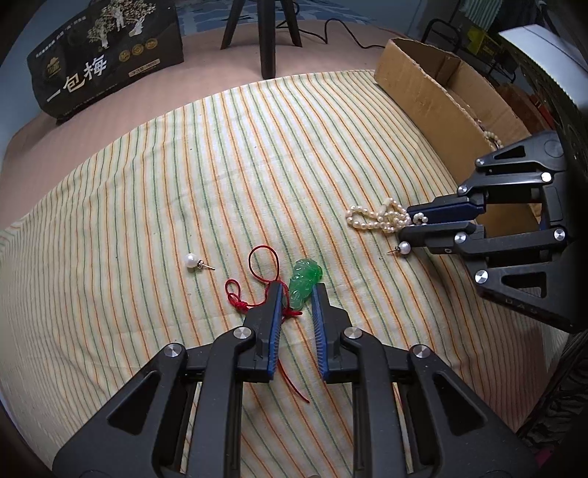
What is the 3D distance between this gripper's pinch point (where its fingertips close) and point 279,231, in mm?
37

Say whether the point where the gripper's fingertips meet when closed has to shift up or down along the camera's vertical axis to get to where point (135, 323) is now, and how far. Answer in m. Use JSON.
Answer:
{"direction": "down", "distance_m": 0.021}

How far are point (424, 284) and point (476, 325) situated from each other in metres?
0.067

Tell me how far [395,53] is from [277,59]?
5.91 inches

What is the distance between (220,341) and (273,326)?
2.3cm

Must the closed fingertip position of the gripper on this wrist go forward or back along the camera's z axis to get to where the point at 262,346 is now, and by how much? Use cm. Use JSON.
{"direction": "back", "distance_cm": 5.6}

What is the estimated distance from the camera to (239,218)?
0.138m

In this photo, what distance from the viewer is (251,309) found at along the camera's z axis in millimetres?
98

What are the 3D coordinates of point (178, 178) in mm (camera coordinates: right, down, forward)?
(-84, -38, 144)

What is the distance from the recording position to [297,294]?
0.400 feet

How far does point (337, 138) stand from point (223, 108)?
0.104 metres

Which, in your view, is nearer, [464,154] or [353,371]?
[353,371]

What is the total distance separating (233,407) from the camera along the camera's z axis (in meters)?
0.047

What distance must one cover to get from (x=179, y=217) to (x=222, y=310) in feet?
0.216

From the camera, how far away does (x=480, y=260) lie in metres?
0.088

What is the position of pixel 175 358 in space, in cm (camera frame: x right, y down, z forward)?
(-4.1, 4.4, 6.2)

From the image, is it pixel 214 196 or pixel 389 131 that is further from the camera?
pixel 389 131

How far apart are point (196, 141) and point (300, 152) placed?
0.272 ft

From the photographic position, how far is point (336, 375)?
0.215ft

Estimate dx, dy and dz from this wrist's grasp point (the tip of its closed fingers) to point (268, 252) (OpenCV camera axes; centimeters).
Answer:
(-1.5, -2.3, 0.0)

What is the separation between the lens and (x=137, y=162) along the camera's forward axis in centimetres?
14.6

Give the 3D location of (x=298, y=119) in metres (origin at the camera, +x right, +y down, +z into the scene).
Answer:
(0.003, -0.096, 0.176)

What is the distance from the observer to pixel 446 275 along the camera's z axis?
0.137 metres

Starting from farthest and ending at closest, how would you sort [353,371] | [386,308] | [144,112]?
[144,112], [386,308], [353,371]

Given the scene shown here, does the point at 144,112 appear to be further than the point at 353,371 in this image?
Yes

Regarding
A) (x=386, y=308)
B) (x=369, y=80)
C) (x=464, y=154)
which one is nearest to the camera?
(x=386, y=308)

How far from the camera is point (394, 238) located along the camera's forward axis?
0.471 ft
